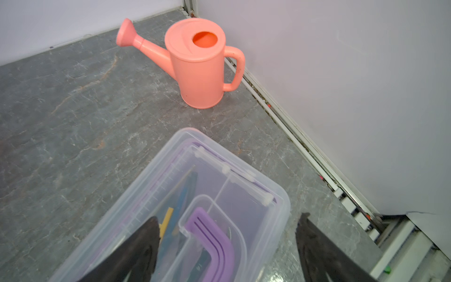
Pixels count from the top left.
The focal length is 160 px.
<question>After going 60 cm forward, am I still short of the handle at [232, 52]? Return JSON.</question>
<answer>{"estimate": false}</answer>
